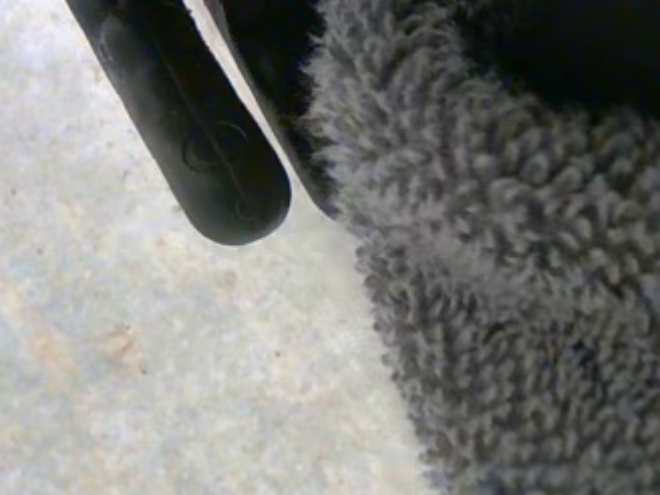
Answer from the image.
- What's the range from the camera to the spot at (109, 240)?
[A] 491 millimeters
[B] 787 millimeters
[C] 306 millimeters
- B
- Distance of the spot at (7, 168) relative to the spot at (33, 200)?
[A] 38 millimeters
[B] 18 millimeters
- A
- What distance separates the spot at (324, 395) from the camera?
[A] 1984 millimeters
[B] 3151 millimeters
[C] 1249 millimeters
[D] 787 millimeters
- D
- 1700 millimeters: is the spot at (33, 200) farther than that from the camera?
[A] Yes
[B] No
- B
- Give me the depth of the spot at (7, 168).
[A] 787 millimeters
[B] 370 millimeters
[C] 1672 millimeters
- A
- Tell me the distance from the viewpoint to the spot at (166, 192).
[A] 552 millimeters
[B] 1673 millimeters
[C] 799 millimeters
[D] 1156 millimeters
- C
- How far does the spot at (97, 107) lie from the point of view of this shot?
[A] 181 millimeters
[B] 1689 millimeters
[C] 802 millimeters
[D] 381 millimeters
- C
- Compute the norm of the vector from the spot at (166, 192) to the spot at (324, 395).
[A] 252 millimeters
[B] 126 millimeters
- A
